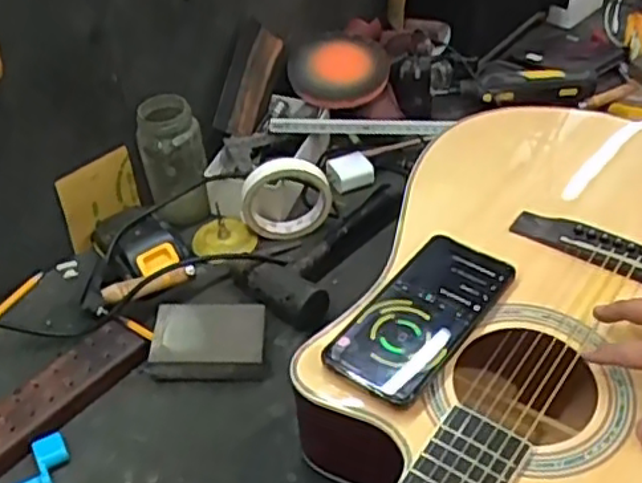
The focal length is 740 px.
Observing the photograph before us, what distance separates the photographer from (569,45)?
1097 millimetres

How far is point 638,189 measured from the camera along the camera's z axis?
677 millimetres

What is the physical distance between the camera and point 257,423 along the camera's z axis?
2.105 feet

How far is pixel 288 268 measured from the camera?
73.8 cm

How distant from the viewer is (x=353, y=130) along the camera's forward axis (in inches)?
34.72

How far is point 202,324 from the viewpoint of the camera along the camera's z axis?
0.681 metres

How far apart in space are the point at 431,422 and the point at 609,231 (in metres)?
0.239

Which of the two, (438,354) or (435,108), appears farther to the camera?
(435,108)

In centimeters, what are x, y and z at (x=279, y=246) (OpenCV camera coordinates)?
(-4.6, 0.5, 80.7)

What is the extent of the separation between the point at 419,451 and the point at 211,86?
492 mm

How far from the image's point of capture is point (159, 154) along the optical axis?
30.95 inches

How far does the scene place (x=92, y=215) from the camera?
2.636ft

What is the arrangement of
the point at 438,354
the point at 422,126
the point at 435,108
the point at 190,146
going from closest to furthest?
1. the point at 438,354
2. the point at 190,146
3. the point at 422,126
4. the point at 435,108

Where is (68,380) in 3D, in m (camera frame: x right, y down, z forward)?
(-0.225, 0.123, 0.657)

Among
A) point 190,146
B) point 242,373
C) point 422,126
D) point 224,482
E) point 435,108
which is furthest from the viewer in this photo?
point 435,108

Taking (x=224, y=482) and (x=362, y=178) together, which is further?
(x=362, y=178)

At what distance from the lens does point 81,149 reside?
76.2cm

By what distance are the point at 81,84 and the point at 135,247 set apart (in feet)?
0.566

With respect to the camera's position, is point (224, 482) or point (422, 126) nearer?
point (224, 482)

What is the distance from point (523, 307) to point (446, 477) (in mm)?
157

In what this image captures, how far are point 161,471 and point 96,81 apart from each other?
39.0 cm

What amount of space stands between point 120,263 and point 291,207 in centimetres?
19.4

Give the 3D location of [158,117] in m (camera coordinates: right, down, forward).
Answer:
(-0.171, -0.131, 0.779)
